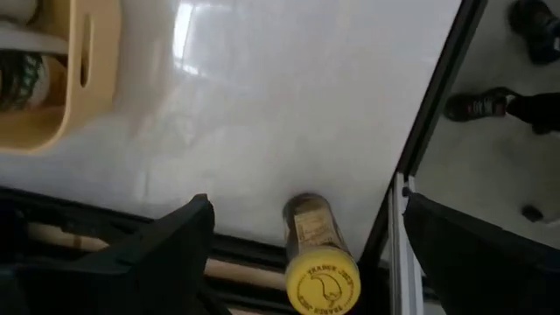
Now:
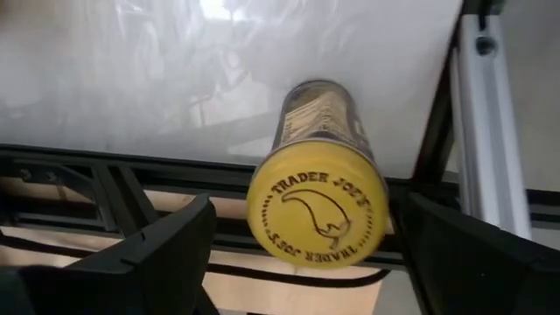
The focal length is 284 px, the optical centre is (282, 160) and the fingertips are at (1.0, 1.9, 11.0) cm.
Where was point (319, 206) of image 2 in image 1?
[328, 283]
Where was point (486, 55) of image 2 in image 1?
[406, 197]
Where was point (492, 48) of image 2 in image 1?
[409, 194]
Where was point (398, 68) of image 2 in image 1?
[361, 192]
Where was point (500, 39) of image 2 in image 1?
[413, 191]
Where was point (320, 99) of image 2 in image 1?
[318, 212]
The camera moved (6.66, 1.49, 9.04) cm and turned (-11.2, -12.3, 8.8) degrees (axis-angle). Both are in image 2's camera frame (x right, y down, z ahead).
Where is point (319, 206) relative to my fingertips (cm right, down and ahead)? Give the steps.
Same point in image 1: (328, 283)
Lens distortion: small
Without the rotation = (328, 283) rotated by (11.2, 12.3, -8.8) degrees = (403, 214)
Shift in x = 403 - 319 = 84 px
Pixels from centre = 403 - 282 = 121 px
Depth = (focal length · move right - pixels from centre · move ahead) / shift = (284 · 6.66 - 121 · 9.04) / 84 = (1891.44 - 1093.84) / 84 = 797.6 / 84 = 9.5 cm
Right of the camera = (x - centre x) · depth / focal length = (319 - 282) · 9.5 / 284 = 1.2 cm
Down from the camera = (y - centre y) · depth / focal length = (206 - 160) · 9.5 / 284 = 1.5 cm
Offset = (right, down, depth) - fingertips = (1.2, 1.5, 9.5) - (1.0, 1.9, 11.0) = (0.2, -0.4, -1.5) cm
Would the fingertips close on that exact spot? yes
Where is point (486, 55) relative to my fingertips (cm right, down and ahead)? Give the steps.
Same point in image 1: (406, 197)
Lens distortion: small
Without the rotation = (406, 197) rotated by (11.2, 12.3, -8.8) degrees = (488, 115)
Shift in y = 115 - 55 = 60 px
Pixels from centre = 115 - 160 = -45 px
Depth = (focal length · move down - pixels from centre · move ahead) / shift = (284 · 1.49 - (-45) · 9.04) / 60 = (423.16 - (-406.8)) / 60 = 829.96 / 60 = 13.8 cm
Right of the camera = (x - centre x) · depth / focal length = (486 - 282) · 13.8 / 284 = 9.9 cm
Down from the camera = (y - centre y) · depth / focal length = (55 - 160) · 13.8 / 284 = -5.1 cm
Offset = (right, down, depth) - fingertips = (9.9, -5.1, 13.8) - (1.0, 1.9, 11.0) = (8.9, -7.0, 2.8) cm
Would the fingertips close on that exact spot? no
